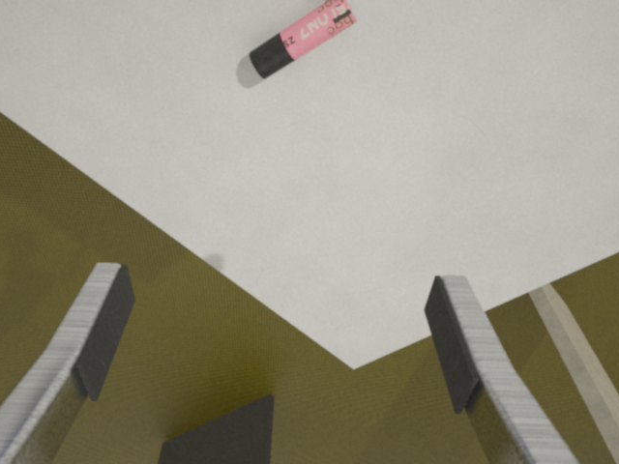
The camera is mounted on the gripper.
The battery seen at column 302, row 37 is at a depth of 20 centimetres.
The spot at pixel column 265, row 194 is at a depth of 27 centimetres.
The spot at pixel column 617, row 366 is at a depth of 202 centimetres.
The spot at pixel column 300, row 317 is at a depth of 34 centimetres.
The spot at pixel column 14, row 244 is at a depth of 155 centimetres.
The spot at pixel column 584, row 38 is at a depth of 21 centimetres.
